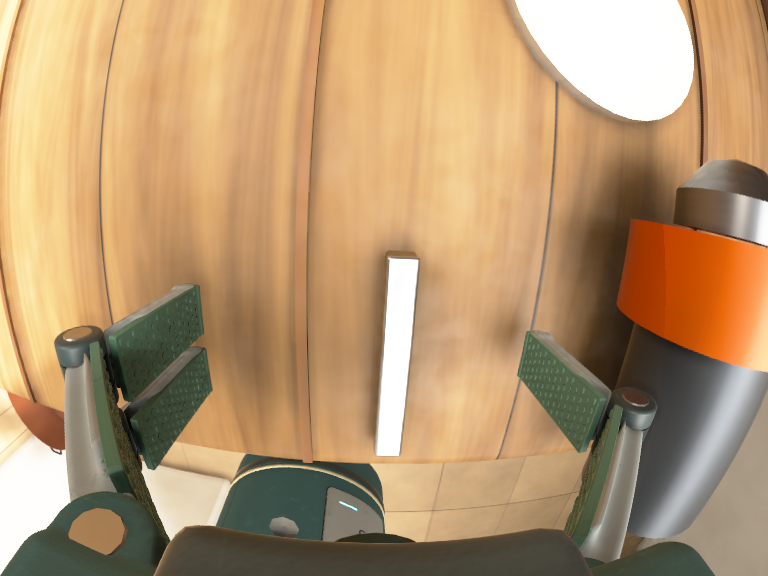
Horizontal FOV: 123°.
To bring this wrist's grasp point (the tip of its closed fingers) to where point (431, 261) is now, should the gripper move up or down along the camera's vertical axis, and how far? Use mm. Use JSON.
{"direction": "up", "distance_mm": 44}

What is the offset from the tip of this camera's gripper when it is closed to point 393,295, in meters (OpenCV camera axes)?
(0.014, -0.027, -0.003)

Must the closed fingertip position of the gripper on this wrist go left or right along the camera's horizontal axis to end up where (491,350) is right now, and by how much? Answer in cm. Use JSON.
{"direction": "right", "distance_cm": 7.2}

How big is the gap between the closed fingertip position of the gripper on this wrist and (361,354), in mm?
23

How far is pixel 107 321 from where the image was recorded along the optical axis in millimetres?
183

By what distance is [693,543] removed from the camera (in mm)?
1136

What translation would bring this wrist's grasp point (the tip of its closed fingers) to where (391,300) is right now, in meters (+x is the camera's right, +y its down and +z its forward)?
(0.013, -0.025, -0.002)

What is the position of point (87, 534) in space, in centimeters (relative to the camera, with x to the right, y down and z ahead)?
(-4.3, 3.6, 3.0)

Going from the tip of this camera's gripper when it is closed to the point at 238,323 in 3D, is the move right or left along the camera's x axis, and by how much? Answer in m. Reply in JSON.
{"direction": "left", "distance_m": 0.071}

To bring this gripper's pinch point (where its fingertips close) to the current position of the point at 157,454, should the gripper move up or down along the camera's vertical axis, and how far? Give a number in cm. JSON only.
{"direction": "down", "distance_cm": 3.7}

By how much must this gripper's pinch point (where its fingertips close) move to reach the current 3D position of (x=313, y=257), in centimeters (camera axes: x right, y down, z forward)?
(-2.6, -4.6, 0.6)

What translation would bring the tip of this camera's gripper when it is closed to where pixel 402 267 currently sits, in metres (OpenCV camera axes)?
(0.018, -0.040, -0.006)

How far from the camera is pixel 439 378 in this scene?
0.201 metres

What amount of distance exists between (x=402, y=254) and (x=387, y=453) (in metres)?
0.117

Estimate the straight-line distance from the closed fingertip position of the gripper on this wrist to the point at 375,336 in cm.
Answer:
2.1

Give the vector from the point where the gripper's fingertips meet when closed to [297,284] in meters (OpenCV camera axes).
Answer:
(-0.034, -0.033, 0.006)

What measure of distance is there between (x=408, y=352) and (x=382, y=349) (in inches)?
0.52

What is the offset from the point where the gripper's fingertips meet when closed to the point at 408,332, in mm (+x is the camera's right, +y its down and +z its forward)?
(22, -9, 2)

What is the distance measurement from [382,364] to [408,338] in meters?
0.019

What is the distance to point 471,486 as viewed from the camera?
4.036 ft
